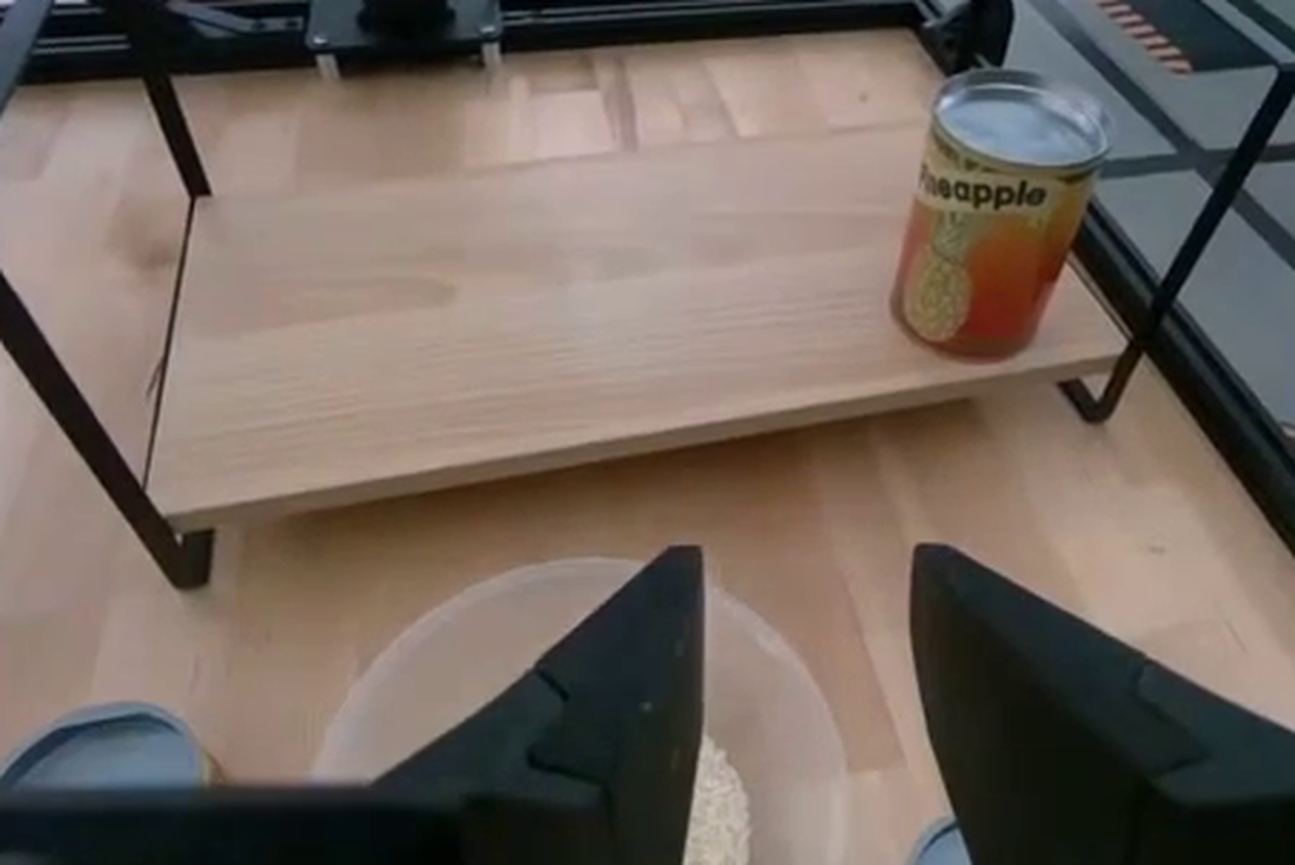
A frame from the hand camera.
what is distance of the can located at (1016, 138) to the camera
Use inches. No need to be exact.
14 inches
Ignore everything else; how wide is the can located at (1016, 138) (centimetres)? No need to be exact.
6 centimetres
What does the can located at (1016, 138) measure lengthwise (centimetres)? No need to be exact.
11 centimetres
